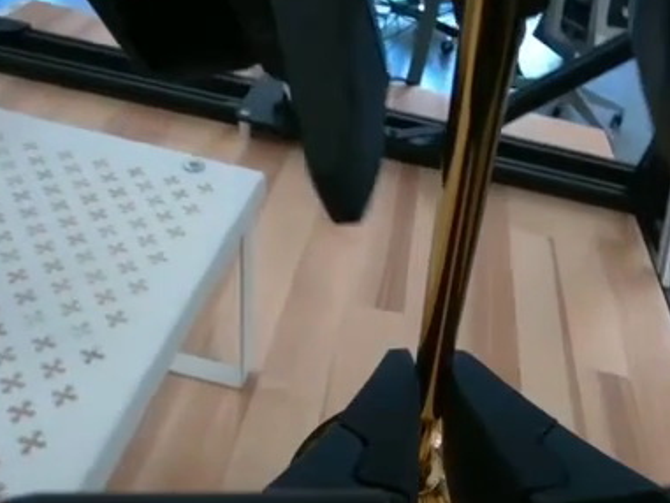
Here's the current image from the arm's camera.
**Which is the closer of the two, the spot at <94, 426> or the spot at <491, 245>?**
The spot at <94, 426>

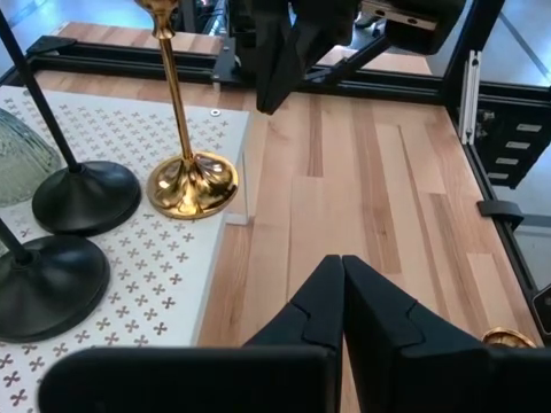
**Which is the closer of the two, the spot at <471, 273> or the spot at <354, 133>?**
The spot at <471, 273>

